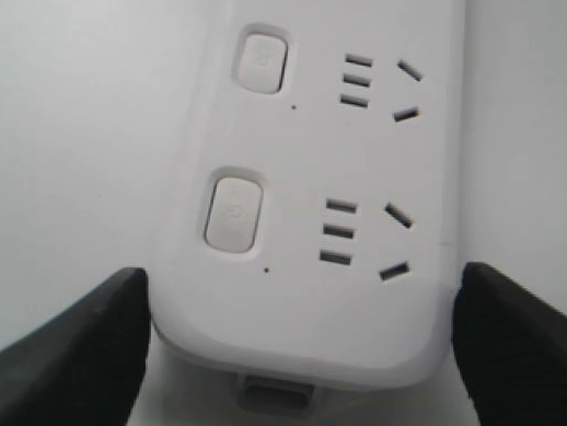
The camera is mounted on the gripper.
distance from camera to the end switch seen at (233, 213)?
~0.124 meters
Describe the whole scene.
A white power strip with rounded corners rests on a plain, pale surface. Two sets of socket slots are in view, each with a rocker switch to its left. Dark gripper fingers reach in from the lower left and lower right.
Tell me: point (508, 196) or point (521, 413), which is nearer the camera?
point (521, 413)
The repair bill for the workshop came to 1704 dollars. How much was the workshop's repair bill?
The repair bill was 1704 dollars.
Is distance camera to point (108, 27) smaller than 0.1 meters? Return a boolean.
false
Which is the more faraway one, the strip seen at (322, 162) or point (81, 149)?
point (81, 149)
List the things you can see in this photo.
White power strip, pale surface, two dark gripper fingers
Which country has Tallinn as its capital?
Estonia
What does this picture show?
A white power strip with sockets and switches lies on a pale surface, with dark gripper fingers near the bottom corners.
